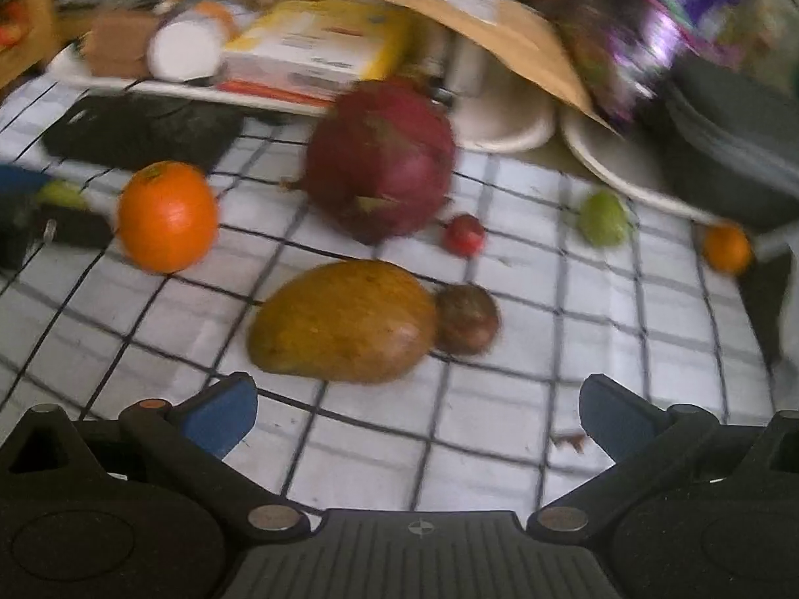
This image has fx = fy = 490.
Input: Would it be wrong to call the dragon fruit near (x=380, y=158) the smaller one compared with the small red fruit near (x=464, y=235)?
(a) no
(b) yes
Output: b
Input: If the orange near (x=168, y=208) were shoved straight away from the small red fruit near (x=464, y=235), which way would it slide in the camera's view, left or right?
(a) right
(b) left
Output: b
Input: Imagine showing someone this image flipped left-to-right; which object would they see farther left, the orange near (x=168, y=208) or the small red fruit near (x=464, y=235)?
(a) the small red fruit
(b) the orange
Output: a
Input: Two boxes are each made to snugly fit one item, the small red fruit near (x=464, y=235) or the dragon fruit near (x=380, y=158). Which box is made for the dragon fruit near (x=380, y=158), the smaller box or the bigger box?
(a) the bigger box
(b) the smaller box
Output: a
